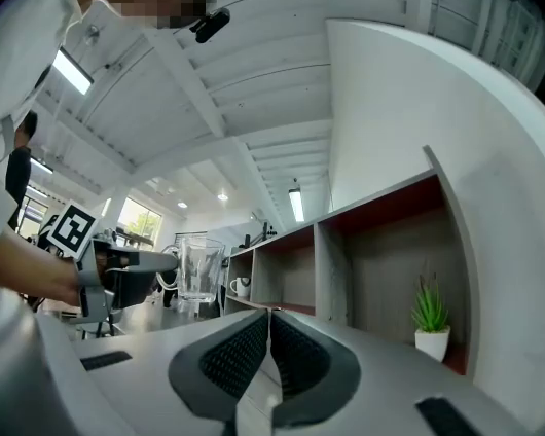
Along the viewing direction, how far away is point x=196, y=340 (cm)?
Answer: 5.8 cm
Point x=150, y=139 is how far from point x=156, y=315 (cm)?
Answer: 318.5 cm
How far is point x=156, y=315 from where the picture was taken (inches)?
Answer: 91.5 in
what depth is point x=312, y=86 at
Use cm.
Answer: 132.8 cm
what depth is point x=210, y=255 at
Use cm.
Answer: 23.8 cm
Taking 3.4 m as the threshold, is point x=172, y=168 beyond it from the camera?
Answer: no
